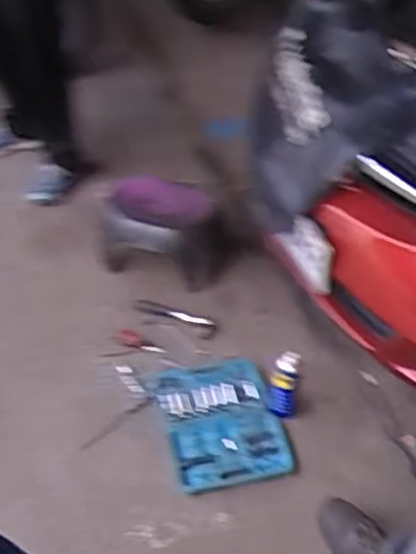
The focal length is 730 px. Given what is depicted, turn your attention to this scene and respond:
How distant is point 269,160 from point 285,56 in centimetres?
32.9

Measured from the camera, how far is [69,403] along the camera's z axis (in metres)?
1.984

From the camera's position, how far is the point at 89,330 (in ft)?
7.184

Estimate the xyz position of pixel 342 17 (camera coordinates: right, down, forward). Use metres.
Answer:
(0.384, -0.725, 2.174)

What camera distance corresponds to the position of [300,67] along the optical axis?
7.109ft

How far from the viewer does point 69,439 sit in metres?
1.899

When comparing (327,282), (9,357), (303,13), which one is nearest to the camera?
(327,282)

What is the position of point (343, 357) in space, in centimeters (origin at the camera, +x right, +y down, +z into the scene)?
(38.0, 22.4, 203.5)

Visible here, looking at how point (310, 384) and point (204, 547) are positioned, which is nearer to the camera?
point (204, 547)

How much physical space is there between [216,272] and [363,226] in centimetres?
69.7

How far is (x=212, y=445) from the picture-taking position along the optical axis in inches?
72.20

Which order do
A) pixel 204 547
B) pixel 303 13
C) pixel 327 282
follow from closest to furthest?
pixel 204 547 < pixel 327 282 < pixel 303 13

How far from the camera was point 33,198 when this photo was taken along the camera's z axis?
9.213ft

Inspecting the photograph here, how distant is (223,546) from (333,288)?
0.672 meters

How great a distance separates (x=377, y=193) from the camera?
1712mm

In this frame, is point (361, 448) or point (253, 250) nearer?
point (361, 448)

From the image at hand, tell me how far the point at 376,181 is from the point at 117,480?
0.951m

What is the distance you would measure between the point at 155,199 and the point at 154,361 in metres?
0.691

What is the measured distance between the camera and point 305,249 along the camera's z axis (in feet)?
5.899

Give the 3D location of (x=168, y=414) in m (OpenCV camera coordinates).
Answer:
(-0.105, 0.361, 1.914)

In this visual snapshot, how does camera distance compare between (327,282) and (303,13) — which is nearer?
(327,282)

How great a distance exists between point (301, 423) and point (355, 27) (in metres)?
1.127

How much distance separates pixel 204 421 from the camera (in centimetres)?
188.2
